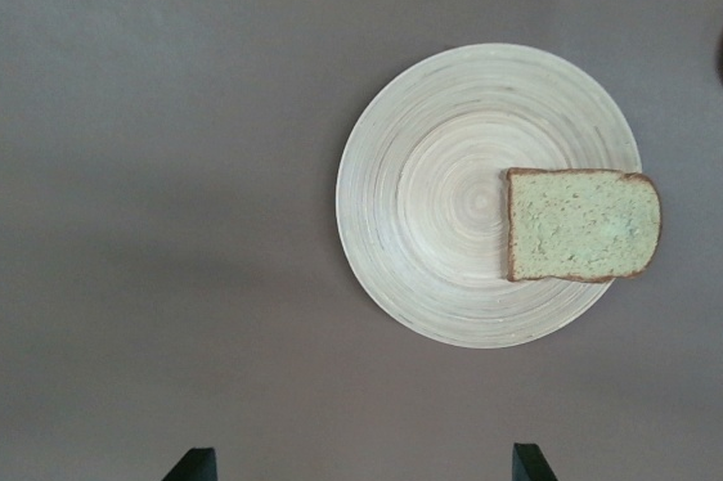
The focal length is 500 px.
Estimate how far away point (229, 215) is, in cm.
54.0
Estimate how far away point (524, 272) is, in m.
0.512
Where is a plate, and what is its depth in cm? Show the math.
Position in the image: (434, 198)
Edges: (445, 342), (521, 45)
Size in the image = sqrt((521 - 445)^2 + (342 - 45)^2) = 307 px
Real size ≈ 30.3 cm
Distance from the camera = focal length * real size / size in the image = 500 * 30.3 / 307 = 49.3 cm
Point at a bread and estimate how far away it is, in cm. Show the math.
Position in the image: (582, 223)
Edges: (508, 225), (660, 225)
Size in the image = 660 - 508 = 152 px
Real size ≈ 14.1 cm
Distance from the camera = focal length * real size / size in the image = 500 * 14.1 / 152 = 46.4 cm
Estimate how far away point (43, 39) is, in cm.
49.8
